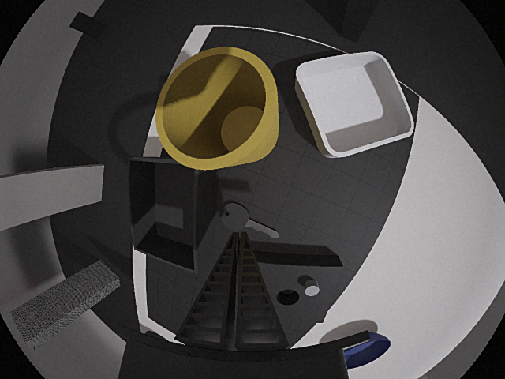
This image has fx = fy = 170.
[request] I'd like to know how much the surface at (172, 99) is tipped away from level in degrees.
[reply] 88 degrees
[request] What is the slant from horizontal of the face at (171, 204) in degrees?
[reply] 0 degrees
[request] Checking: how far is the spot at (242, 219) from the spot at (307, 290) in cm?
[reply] 9 cm
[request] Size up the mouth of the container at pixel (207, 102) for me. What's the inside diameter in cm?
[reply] 5 cm
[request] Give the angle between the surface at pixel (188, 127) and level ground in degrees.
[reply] 88 degrees
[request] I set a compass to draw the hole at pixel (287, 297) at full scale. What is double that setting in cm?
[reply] 2 cm
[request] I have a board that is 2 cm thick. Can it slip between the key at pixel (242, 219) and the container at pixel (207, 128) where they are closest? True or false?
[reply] True
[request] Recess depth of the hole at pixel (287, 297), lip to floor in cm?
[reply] 2 cm
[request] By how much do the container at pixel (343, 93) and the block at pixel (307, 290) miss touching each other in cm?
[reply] 9 cm
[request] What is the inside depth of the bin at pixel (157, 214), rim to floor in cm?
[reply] 4 cm
